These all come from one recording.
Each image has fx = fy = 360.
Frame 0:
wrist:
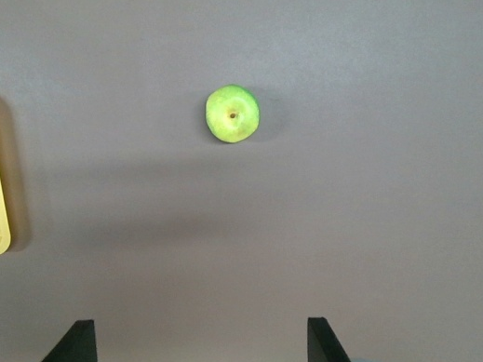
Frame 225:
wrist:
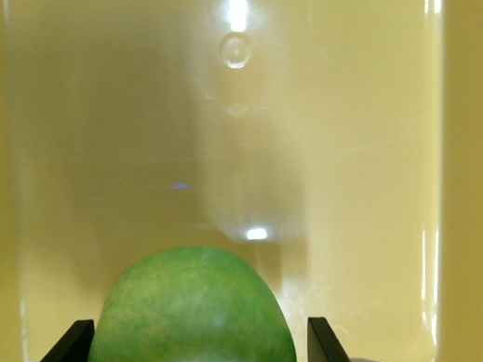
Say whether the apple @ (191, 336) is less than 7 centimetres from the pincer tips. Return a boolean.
true
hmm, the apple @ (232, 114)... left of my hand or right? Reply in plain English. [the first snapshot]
Right, as far as I can tell.
